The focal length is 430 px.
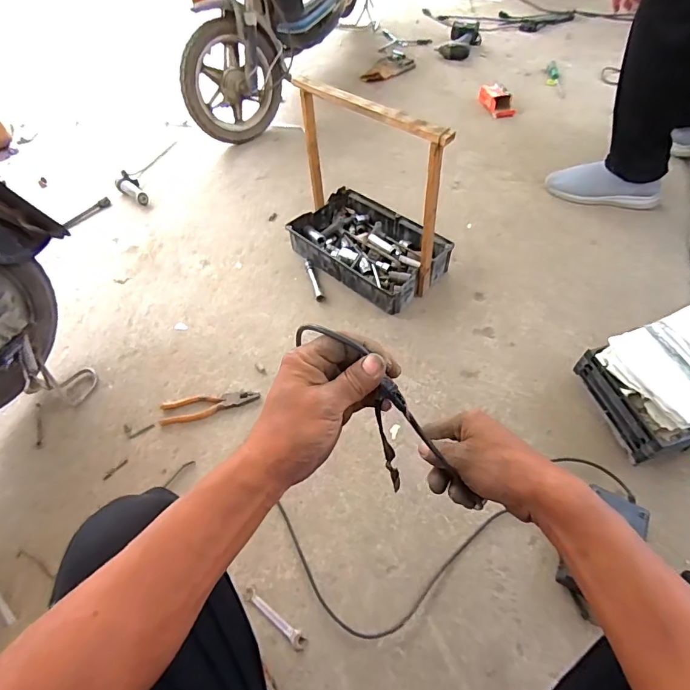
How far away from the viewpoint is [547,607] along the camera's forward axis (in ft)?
2.056

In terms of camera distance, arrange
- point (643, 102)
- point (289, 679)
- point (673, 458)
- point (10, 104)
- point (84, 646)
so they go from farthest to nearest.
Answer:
point (10, 104) → point (643, 102) → point (673, 458) → point (289, 679) → point (84, 646)

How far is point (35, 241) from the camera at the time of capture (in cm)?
70.8

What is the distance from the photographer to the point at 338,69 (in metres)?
1.548

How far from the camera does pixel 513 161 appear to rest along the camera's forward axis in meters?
1.232

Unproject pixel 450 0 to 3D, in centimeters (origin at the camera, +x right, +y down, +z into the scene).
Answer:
(42.7, -139.8, 175.0)

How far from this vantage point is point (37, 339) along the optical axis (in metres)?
0.783

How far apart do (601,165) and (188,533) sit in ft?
3.880

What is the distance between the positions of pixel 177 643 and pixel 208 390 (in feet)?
1.876

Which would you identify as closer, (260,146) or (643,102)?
(643,102)

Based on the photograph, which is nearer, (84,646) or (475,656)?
(84,646)

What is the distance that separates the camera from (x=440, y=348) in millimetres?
885

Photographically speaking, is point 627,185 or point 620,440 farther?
point 627,185

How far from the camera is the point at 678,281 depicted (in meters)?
0.911

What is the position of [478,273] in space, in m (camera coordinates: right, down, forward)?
(0.305, -0.165, 0.987)

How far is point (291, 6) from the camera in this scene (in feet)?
3.970

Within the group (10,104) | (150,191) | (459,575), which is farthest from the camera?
(10,104)

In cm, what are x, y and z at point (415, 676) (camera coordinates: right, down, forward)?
(9.5, 45.1, 58.5)

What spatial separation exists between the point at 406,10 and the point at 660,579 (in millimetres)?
2070

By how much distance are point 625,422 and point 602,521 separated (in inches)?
18.75

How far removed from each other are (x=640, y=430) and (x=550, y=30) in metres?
1.592

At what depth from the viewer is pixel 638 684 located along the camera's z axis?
27.3cm

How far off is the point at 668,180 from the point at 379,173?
71.4 centimetres
